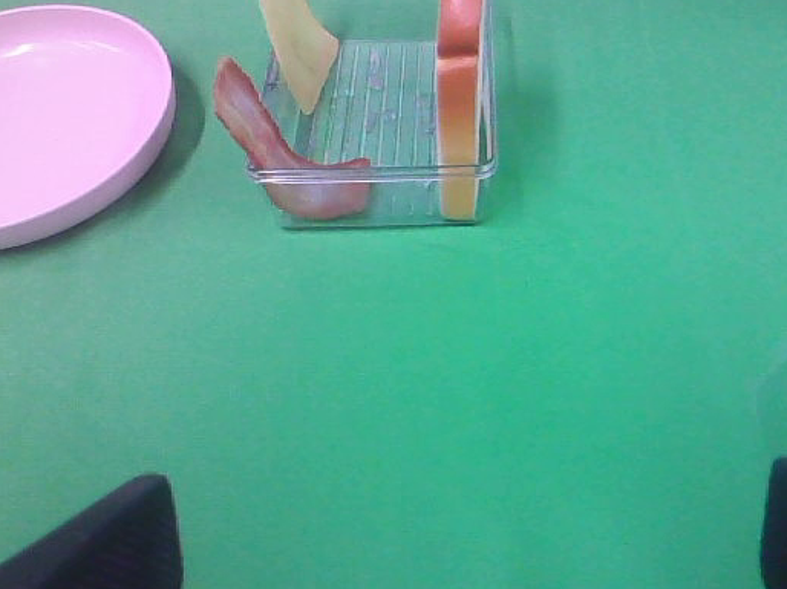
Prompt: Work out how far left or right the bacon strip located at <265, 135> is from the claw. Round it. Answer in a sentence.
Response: In the left-right direction, the bacon strip located at <265, 135> is displaced from the claw by 4 inches to the left.

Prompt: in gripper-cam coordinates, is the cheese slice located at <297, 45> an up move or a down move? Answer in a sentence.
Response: Seen from the hand camera, aiming at the cheese slice located at <297, 45> calls for a shift up.

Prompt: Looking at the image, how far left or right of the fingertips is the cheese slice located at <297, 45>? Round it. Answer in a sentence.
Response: With respect to the gripper tips, the lateral displacement of the cheese slice located at <297, 45> is 4 inches to the left.

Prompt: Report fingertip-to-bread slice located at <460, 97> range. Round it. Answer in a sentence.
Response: The gap from the gripper tips to the bread slice located at <460, 97> is around 11 inches.

